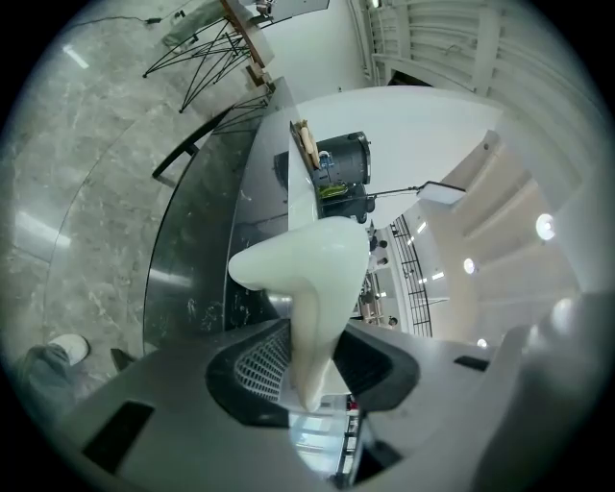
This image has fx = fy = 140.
- For the log: distance between the surface at <260, 305> and the surface at <248, 213>? Answer in a sentence.
- Measured point to point, the surface at <260, 305> and the surface at <248, 213> are 7.5 centimeters apart.
- Measure the surface at <229, 196> to the surface at <226, 273>, straight line. Answer in a sentence.
- The estimated distance from the surface at <226, 273> to the surface at <229, 196> is 5.9 centimeters.
- i need the depth for the surface at <397, 286>
Answer in a sentence.
- The depth of the surface at <397, 286> is 533.1 centimeters.
- How far does the surface at <233, 198> sit from the surface at <439, 307>? Answer in a sentence.
- The Euclidean distance from the surface at <439, 307> to the surface at <233, 198> measures 777.2 centimeters.
- Let me know the depth of the surface at <439, 307>. Answer in a sentence.
- As far as I can tell, the surface at <439, 307> is 472.8 centimeters from the camera.
- What distance separates the surface at <229, 196> from the camera? Answer in a sentence.
- The surface at <229, 196> lies at roughly 9.9 centimeters from the camera.
- Say the depth of the surface at <248, 213>. Answer in a sentence.
- The surface at <248, 213> is at a depth of 11.2 centimeters.
